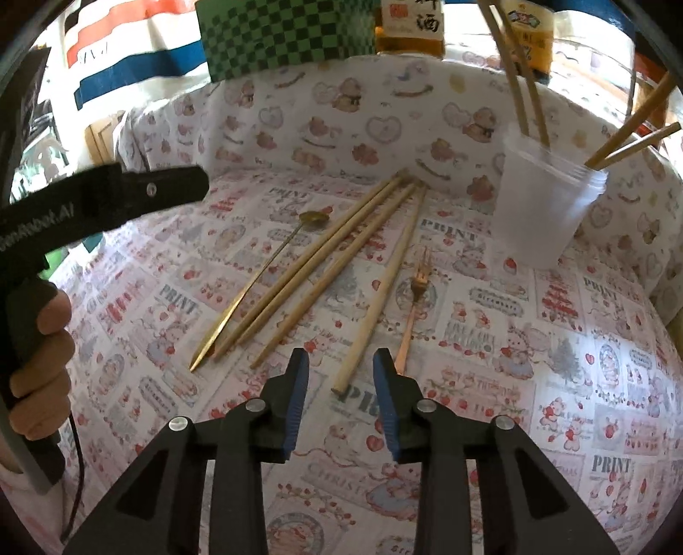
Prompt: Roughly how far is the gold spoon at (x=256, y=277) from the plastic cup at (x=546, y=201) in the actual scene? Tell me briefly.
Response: Around 22.5 cm, point to point.

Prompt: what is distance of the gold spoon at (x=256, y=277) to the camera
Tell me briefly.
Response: The depth is 19.0 cm.

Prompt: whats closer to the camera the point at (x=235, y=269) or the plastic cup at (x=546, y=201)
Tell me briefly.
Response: The plastic cup at (x=546, y=201).

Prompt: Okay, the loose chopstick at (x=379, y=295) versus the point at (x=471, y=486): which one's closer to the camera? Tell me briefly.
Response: The point at (x=471, y=486) is nearer.

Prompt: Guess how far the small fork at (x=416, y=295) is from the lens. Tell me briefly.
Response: Around 17.3 cm.

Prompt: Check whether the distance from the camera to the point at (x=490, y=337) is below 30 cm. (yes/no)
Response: yes

